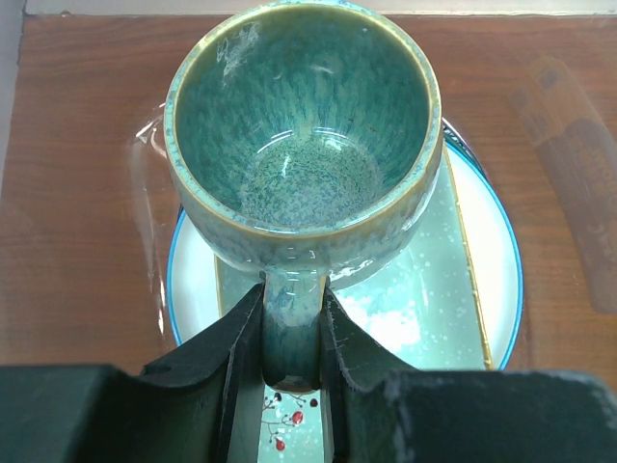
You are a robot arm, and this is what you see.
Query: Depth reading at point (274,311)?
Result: about 117 millimeters
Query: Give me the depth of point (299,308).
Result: about 116 millimeters
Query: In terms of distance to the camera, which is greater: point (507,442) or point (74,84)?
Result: point (74,84)
